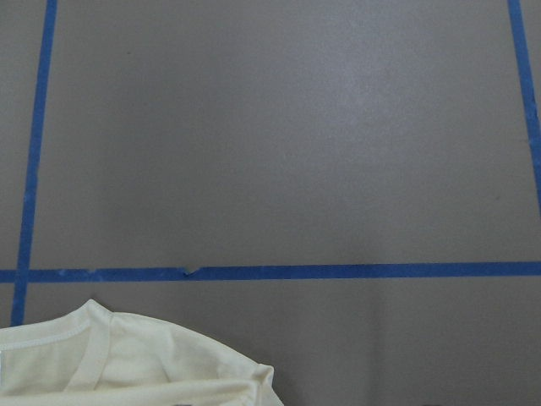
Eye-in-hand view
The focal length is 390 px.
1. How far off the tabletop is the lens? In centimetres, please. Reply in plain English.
The camera is 29.3 cm above the tabletop.
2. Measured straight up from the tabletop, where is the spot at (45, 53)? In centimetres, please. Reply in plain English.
Measured up from the tabletop, the spot at (45, 53) is at 0.0 cm.
